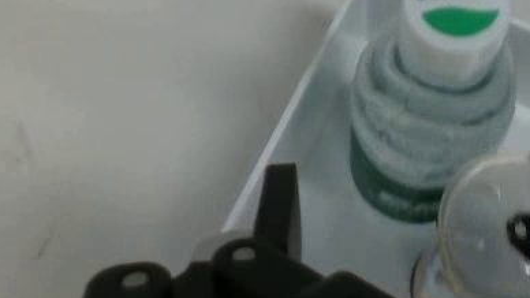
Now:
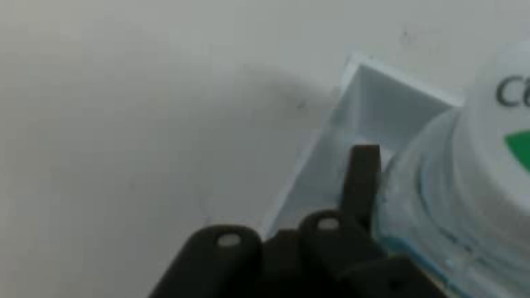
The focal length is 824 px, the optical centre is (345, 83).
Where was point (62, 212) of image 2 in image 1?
[167, 98]
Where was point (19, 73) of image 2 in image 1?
[130, 9]
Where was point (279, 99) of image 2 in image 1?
[312, 22]
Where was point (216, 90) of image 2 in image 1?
[268, 17]
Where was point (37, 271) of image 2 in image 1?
[153, 136]
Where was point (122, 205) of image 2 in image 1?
[208, 93]
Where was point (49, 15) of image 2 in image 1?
out of view
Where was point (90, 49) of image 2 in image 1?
out of view
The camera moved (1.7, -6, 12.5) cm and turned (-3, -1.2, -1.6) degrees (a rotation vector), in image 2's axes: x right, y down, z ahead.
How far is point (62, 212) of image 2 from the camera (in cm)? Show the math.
Match in image 1: (167, 98)
Lens distortion: small
Corrected for the turn = (167, 98) rotated by (3, 1.2, 1.6) degrees = (185, 50)
Parallax in y = 50 - 212 = -162 px
Pixels from centre = 50 - 83 = -33 px
Depth = (focal length × move down - pixels from centre × move ahead) / parallax = (824 × (-6) - (-33) × 12.5) / (-162) = (-4944 - (-412.5)) / (-162) = -4531.5 / (-162) = 28.0 cm
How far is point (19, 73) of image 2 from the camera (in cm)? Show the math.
Match in image 1: (130, 9)
Lens distortion: small
Corrected for the turn = (130, 9) rotated by (3, 1.2, 1.6) degrees = (150, -40)
Parallax in x = 150 - 19 = 131 px
Pixels from centre = 150 - 345 = -195 px
Depth = (focal length × move right - pixels from centre × move ahead) / parallax = (824 × 1.7 - (-195) × 12.5) / 131 = (1400.8 - (-2437.5)) / 131 = 3838.3 / 131 = 29.3 cm
